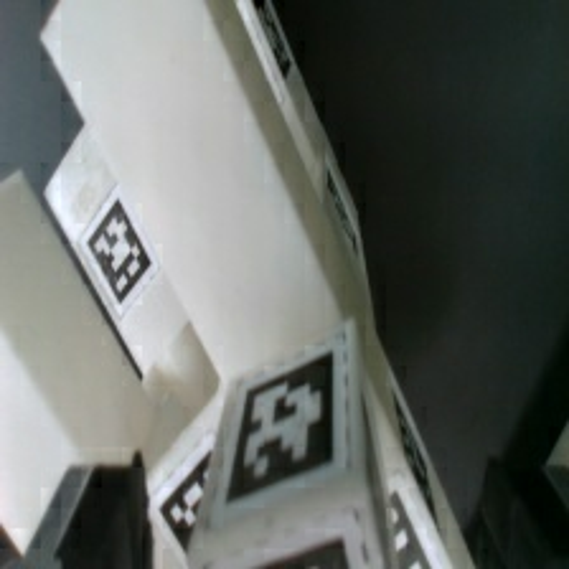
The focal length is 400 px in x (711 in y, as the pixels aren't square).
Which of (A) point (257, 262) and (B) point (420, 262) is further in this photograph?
(B) point (420, 262)

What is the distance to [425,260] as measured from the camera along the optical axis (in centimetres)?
19.4

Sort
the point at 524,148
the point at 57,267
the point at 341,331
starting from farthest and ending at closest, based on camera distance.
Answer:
the point at 524,148 → the point at 57,267 → the point at 341,331

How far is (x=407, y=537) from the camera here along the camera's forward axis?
0.341ft

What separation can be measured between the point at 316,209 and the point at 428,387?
129mm

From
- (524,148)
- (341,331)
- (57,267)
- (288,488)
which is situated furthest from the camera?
(524,148)

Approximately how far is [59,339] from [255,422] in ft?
0.211

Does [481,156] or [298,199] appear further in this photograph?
[481,156]

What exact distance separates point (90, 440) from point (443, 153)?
15.5cm

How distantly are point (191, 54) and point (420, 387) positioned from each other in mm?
166

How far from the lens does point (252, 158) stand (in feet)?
0.280

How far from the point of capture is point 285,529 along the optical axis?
0.063 metres

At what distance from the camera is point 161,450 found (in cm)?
12.0

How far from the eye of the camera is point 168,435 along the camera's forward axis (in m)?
0.125

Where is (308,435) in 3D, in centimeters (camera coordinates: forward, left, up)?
(7.3, -0.4, -1.6)

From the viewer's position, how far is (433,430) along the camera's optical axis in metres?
0.215

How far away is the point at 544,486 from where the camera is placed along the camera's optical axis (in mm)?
73

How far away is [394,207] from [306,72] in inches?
2.15

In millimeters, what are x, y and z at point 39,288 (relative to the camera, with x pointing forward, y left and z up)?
(111, 69, -1)

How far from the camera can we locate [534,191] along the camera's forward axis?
0.184 m

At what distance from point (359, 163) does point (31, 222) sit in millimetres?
129

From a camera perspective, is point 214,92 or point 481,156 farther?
point 481,156

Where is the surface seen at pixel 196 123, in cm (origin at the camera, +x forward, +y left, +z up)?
(8.4, 1.9, 1.9)
